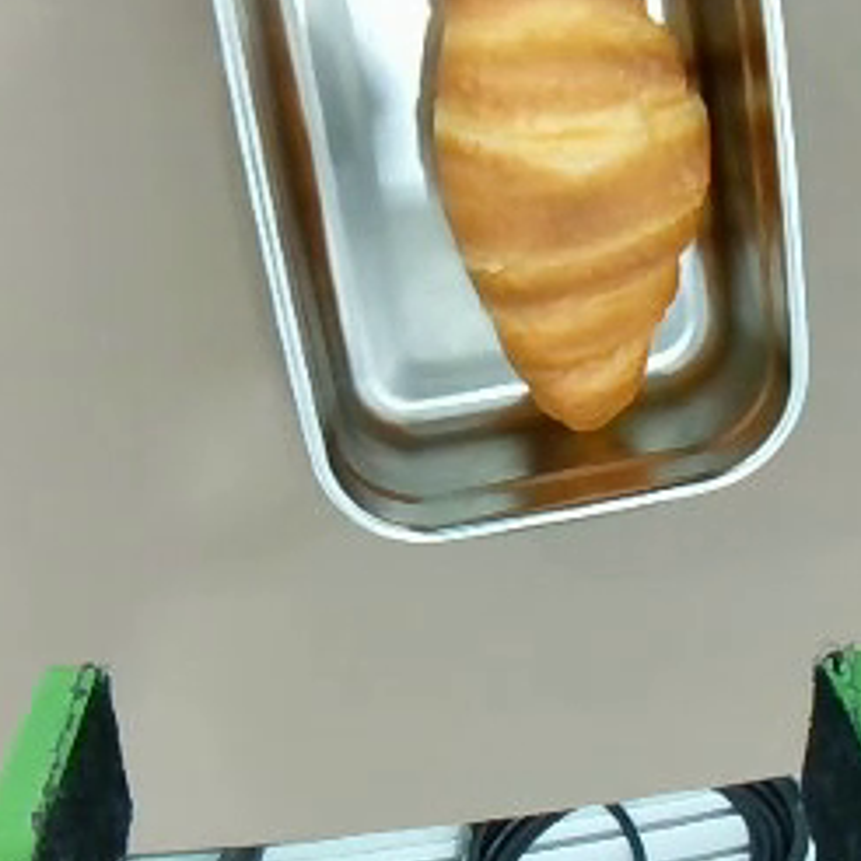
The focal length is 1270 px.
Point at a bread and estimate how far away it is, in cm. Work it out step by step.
Location: (568, 113)
Opposite edges: (435, 164), (706, 134)
Size in the image = sqrt((706 - 435)**2 + (164 - 134)**2) = 273 px
Real size ~ 6.7 cm
Depth = focal length * real size / size in the image = 1270 * 6.7 / 273 = 31.2 cm
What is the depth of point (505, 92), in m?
0.294
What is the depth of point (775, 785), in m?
0.596
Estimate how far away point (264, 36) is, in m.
0.305
